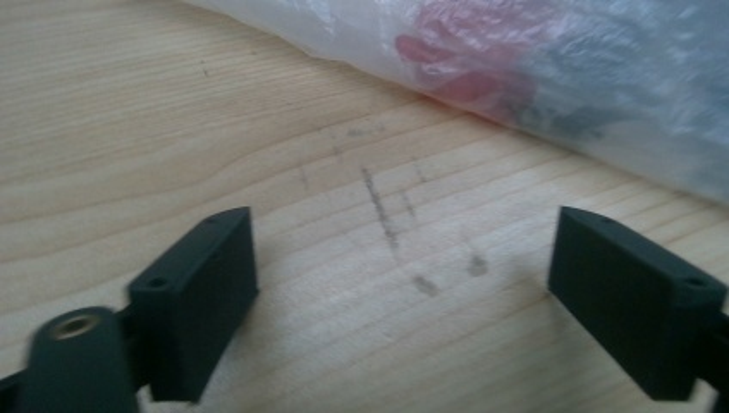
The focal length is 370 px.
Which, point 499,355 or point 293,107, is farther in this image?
point 293,107

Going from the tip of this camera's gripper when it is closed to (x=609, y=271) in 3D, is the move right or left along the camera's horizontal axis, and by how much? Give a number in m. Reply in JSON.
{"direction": "right", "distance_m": 0.042}

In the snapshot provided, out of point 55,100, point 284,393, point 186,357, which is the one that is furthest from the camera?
point 55,100

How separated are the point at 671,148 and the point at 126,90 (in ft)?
0.674

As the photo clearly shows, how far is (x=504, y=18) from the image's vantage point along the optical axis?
0.140 meters

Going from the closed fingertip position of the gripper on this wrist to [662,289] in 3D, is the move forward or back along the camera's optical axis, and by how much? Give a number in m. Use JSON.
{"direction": "back", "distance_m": 0.048}

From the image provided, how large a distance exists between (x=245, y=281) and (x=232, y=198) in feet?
0.155

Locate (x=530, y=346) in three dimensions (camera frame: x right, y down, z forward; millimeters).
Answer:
(51, 43, 114)

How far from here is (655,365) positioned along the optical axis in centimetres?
6.8

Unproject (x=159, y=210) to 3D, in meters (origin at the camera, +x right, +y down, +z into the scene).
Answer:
(-0.068, 0.001, 0.122)

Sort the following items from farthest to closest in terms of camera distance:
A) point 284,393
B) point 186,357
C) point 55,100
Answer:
1. point 55,100
2. point 284,393
3. point 186,357

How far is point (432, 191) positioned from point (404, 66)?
0.049 metres

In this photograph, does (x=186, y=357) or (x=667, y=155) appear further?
(x=667, y=155)

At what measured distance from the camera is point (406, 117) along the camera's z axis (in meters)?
0.145

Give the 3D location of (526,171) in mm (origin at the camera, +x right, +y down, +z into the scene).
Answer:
(60, -13, 139)

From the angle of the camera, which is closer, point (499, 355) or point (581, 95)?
point (499, 355)

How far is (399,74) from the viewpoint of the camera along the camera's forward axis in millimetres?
142

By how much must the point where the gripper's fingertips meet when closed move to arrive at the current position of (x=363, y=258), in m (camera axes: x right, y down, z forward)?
(-0.010, 0.010, 0.007)

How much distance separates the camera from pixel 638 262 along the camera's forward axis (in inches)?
2.79

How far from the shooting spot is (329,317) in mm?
113

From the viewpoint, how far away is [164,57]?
148 mm

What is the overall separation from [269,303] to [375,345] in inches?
1.35

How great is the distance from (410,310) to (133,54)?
14.2 centimetres

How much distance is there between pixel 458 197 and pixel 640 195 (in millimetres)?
70

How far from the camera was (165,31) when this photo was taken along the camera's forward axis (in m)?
0.153

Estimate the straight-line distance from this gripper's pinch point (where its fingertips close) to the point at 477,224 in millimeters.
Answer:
32

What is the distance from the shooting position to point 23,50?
140 mm
